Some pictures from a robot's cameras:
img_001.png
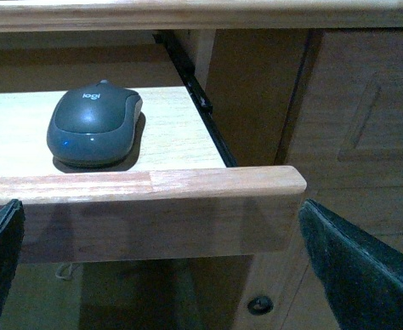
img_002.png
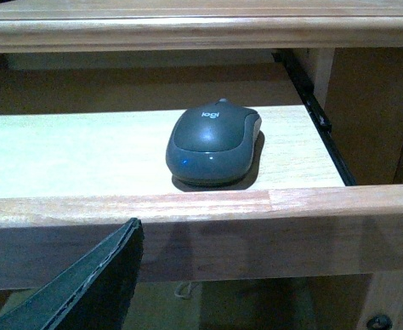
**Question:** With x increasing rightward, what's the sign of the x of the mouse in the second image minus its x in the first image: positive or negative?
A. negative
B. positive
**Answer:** B.

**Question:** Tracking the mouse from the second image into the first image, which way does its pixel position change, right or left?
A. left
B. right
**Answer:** A.

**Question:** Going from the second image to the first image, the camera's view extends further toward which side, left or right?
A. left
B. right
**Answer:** B.

